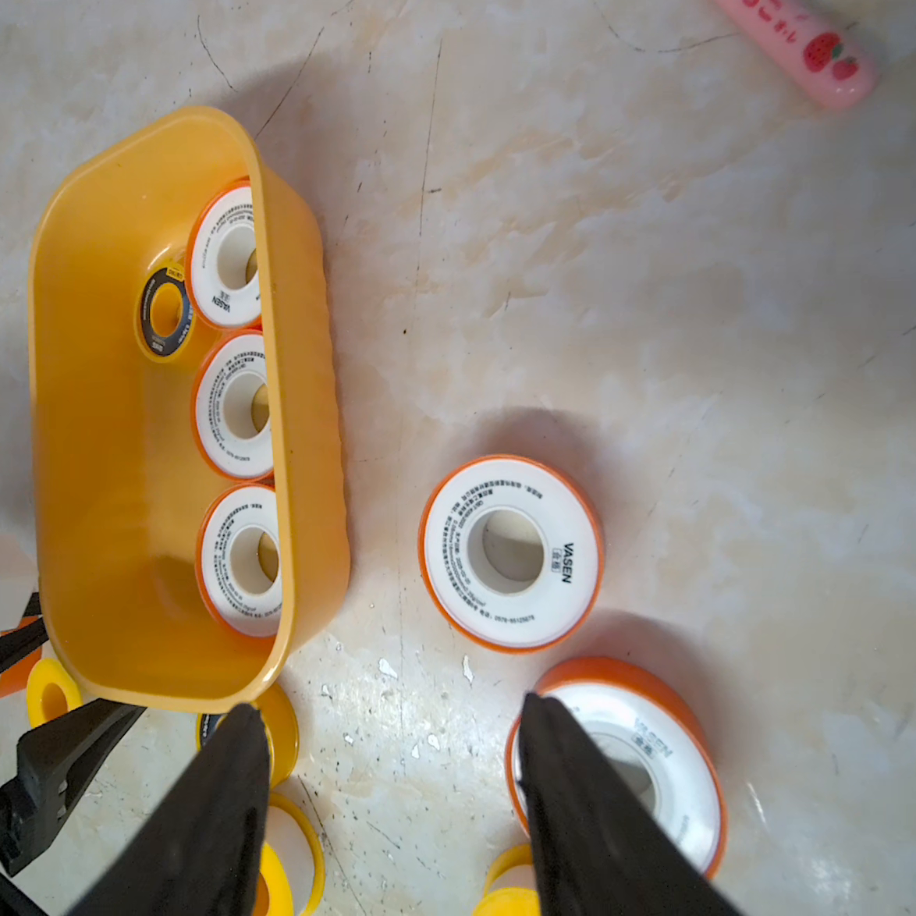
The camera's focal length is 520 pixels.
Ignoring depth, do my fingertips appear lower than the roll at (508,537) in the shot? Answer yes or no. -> yes
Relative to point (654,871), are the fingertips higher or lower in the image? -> higher
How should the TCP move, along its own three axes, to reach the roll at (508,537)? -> 4.8 cm to the right; 5.2 cm down; 12.3 cm forward
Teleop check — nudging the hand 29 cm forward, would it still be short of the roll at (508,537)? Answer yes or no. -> no
